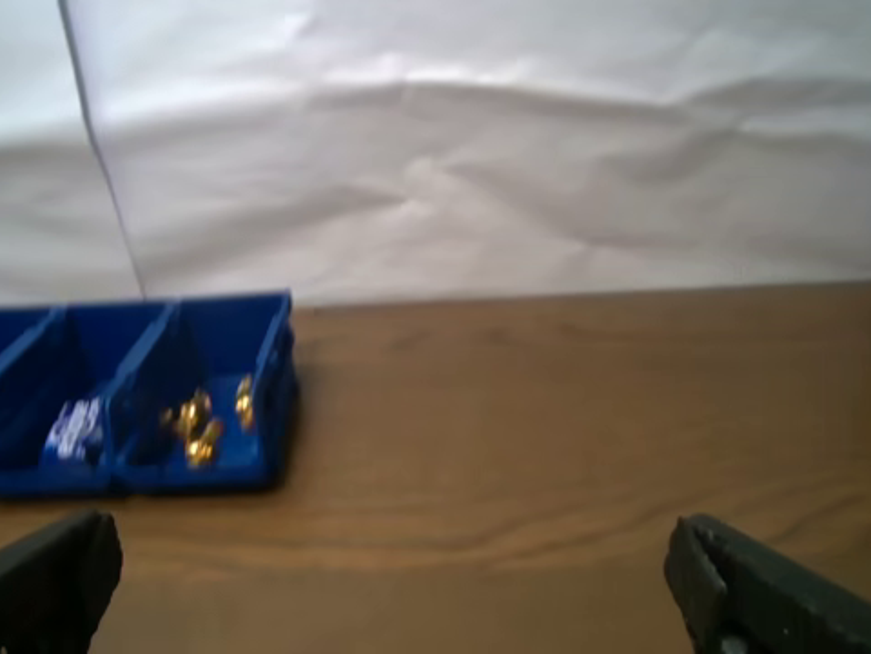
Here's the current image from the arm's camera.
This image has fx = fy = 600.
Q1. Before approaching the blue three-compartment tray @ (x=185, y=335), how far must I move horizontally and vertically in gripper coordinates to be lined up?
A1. Left: 18.3 cm, down: 16.3 cm

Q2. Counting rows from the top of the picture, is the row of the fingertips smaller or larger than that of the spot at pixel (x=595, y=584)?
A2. Smaller

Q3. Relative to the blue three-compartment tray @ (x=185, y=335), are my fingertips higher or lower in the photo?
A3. Lower

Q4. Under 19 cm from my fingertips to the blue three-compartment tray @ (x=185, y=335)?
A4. No

